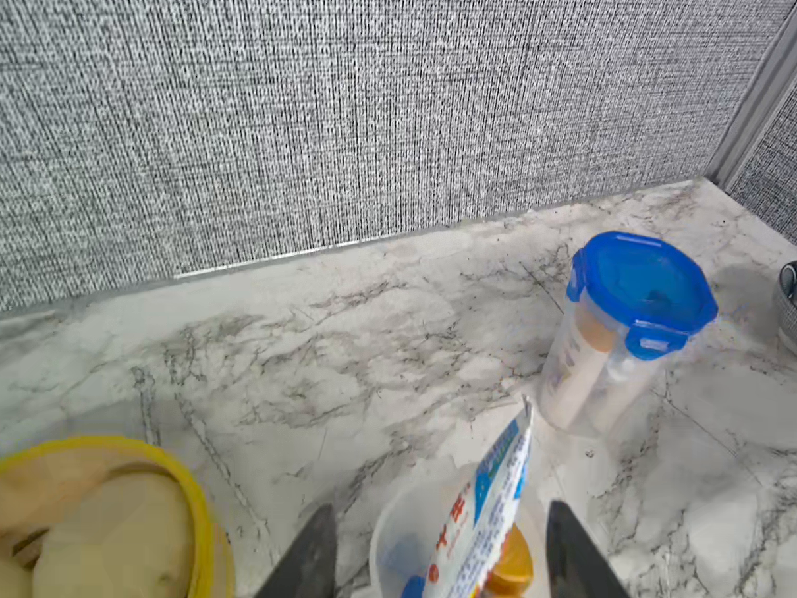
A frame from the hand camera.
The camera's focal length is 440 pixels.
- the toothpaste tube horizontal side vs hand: right
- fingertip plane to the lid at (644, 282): 18.2 cm
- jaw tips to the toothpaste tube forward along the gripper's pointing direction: 5.0 cm
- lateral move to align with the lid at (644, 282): right: 13.3 cm
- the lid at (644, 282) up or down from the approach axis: down
